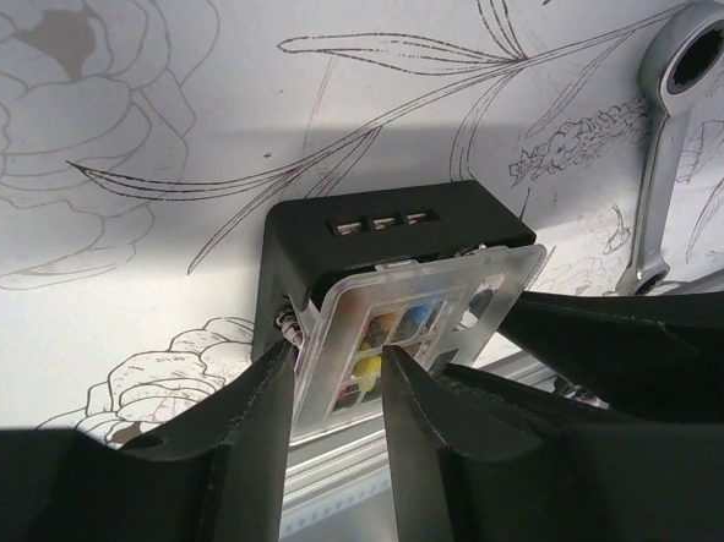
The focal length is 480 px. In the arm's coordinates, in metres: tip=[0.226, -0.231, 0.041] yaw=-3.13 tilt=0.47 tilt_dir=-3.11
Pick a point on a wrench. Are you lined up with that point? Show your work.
Wrench: pixel (680, 60)
Spot straight below the gripper: (322, 353)
Error right in the image: about 0.157 m
Error up in the image: about 0.049 m
Image right, in the arm's axes = (cos(yaw), sin(yaw)) = (cos(-3.13), sin(-3.13)) = (-1.000, -0.012)
Image up, in the arm's axes = (-sin(yaw), cos(yaw)) = (0.012, -1.000)
Move = error right * image right + error up * image up = 0.157 * (-1.000, -0.012) + 0.049 * (0.012, -1.000) = (-0.156, -0.051) m
Target = tip + move = (0.226, -0.231) + (-0.156, -0.051) = (0.070, -0.282) m
Length of the move = sqrt((-0.156)^2 + (-0.051)^2) = 0.164 m
Lined up (within 0.02 m)? 0.164 >= 0.02, so no
